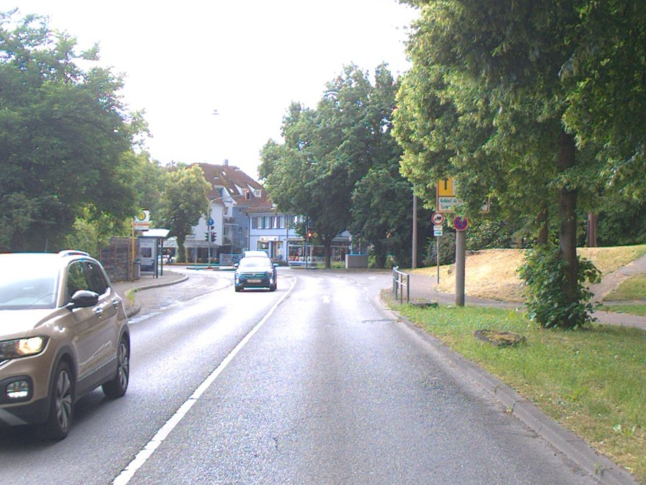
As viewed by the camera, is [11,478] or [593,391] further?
[593,391]

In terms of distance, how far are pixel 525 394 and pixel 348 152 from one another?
68778 millimetres

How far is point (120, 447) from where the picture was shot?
7708 millimetres

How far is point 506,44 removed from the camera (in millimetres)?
9624

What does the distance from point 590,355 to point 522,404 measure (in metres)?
4.37

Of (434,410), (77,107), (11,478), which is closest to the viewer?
(11,478)

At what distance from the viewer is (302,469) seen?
6.88 metres

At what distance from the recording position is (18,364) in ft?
26.5

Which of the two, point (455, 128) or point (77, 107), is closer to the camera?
point (455, 128)

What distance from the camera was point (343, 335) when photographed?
61.9 ft

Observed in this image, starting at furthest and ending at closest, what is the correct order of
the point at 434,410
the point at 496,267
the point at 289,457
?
the point at 496,267
the point at 434,410
the point at 289,457

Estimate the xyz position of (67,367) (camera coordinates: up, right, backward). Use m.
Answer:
(-1.03, -2.20, -8.32)

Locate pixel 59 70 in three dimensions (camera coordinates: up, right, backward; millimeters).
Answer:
(4234, -6795, -25057)

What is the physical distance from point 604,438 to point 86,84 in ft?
67.2

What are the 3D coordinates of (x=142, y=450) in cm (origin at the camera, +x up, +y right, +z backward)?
(-156, -141, -756)

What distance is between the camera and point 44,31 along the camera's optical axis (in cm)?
2546

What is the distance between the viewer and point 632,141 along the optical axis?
11367mm

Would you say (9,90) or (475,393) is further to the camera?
(9,90)

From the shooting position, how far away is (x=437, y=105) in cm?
1890

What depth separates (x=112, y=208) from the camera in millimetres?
27215

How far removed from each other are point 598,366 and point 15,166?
1640 cm

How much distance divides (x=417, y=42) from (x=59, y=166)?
18101mm

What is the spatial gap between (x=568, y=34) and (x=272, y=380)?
547 centimetres
